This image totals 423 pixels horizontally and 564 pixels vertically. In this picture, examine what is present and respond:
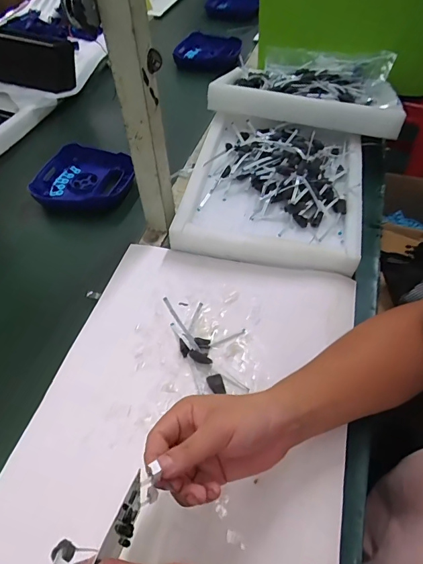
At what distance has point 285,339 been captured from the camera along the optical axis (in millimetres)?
514

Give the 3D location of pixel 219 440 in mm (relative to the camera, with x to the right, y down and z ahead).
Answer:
(7, 134, 323)

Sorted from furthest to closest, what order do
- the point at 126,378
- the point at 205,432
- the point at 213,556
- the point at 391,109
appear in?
the point at 391,109 → the point at 126,378 → the point at 213,556 → the point at 205,432

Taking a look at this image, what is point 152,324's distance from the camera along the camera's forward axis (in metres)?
0.536

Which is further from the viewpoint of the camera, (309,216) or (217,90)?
(217,90)

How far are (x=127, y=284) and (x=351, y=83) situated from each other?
2.042ft

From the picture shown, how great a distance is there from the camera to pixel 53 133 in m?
0.982

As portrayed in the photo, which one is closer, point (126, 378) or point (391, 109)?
point (126, 378)

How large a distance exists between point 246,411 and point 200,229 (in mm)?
306

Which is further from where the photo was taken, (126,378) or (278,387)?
(126,378)

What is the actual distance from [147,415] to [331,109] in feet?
1.935

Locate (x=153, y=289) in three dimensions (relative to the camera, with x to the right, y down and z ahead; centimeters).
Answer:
(-8.7, 1.1, 57.1)

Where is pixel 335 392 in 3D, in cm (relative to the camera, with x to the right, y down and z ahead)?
(12.6, 11.3, 38.8)

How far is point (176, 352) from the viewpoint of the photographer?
51.1cm

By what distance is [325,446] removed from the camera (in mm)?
408

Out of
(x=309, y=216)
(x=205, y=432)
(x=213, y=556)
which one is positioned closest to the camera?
(x=205, y=432)

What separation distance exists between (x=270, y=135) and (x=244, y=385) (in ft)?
1.498

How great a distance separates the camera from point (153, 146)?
20.88 inches

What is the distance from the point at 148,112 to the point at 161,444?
39.6cm

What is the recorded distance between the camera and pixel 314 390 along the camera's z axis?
1.261ft

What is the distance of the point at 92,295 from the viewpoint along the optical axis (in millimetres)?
590

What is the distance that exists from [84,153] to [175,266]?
0.351 m

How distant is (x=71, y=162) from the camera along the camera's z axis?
2.522 ft
